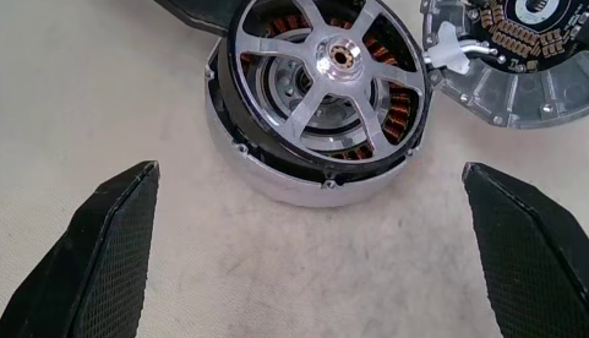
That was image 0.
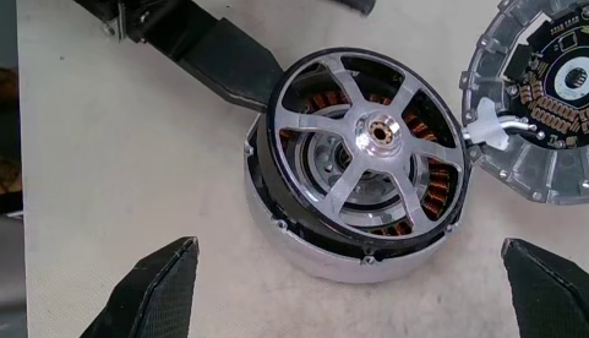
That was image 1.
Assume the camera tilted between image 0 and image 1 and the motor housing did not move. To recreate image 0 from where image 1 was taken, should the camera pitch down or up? down
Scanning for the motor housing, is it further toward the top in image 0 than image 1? yes
